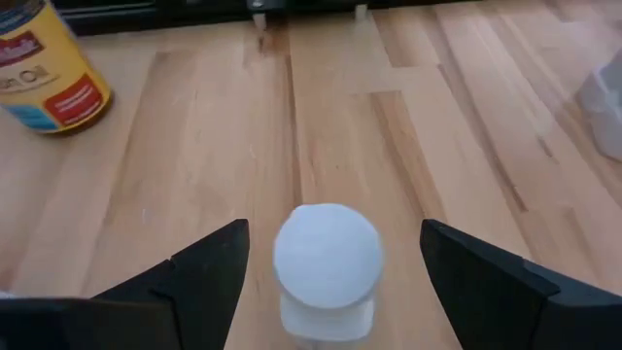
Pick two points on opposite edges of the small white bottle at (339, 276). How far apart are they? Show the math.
Actual size ≈ 3.5 cm
Opposite edges: (276, 276), (381, 276)
Apparent size = 381 - 276 = 105 px
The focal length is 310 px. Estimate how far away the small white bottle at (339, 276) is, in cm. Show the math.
Depth = focal length * actual size / apparent size = 310 * 3.5 / 105 = 10.3 cm
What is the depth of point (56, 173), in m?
0.240
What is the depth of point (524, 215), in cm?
20.4
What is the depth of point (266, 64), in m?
0.303
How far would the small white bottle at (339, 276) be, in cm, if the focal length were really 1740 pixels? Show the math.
Depth = focal length * actual size / apparent size = 1740 * 3.5 / 105 = 58.0 cm
